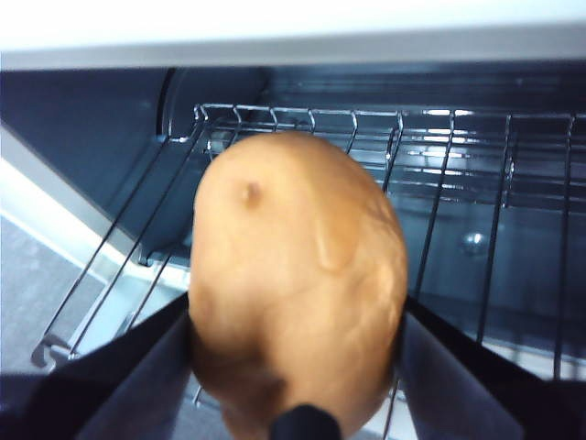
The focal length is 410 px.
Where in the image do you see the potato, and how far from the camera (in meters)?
(298, 285), 0.088 meters

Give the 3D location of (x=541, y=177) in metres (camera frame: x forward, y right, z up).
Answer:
(0.213, 0.124, 0.021)

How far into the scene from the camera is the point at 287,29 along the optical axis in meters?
0.07

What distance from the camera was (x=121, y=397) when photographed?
7.9 centimetres

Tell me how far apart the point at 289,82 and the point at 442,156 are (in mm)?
133

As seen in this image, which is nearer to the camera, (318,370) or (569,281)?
(318,370)

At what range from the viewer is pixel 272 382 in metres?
0.09

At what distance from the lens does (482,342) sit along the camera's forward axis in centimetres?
17.0

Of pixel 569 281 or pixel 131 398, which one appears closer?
pixel 131 398

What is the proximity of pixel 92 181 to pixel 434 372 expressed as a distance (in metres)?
0.17

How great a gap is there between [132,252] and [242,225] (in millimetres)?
146

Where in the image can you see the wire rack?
(498, 203)

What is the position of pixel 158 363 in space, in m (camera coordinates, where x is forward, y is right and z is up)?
(0.094, -0.032, -0.033)

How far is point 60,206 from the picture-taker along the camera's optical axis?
7.40 inches

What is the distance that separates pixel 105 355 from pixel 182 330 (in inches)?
0.87

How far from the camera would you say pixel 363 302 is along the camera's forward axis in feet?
0.30

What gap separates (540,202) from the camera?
20.8cm

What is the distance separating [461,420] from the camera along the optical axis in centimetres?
8.7

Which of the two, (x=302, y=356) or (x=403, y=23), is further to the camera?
(x=302, y=356)
